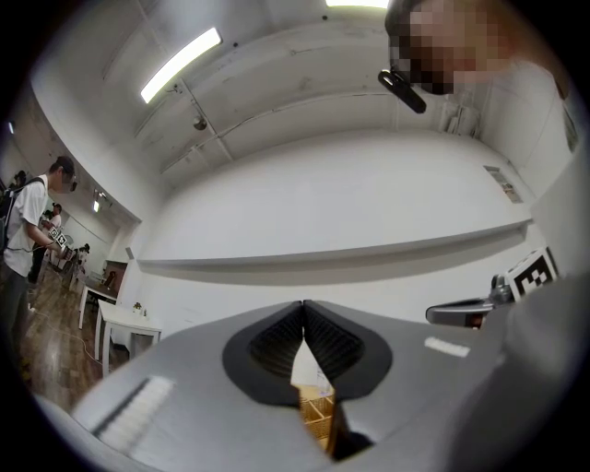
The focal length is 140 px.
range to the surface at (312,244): 77.7 centimeters
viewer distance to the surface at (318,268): 86.2 centimeters
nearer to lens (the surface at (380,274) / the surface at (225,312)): the surface at (380,274)
